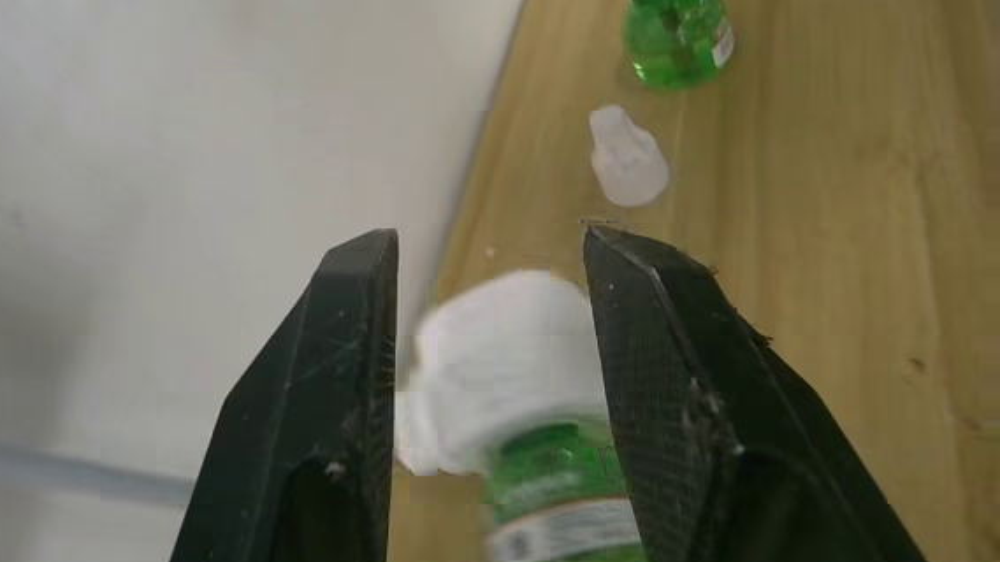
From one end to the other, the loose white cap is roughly 0.044 metres.
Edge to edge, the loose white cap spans 0.027 metres.
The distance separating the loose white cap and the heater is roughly 0.109 metres.
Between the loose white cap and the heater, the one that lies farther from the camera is the loose white cap.
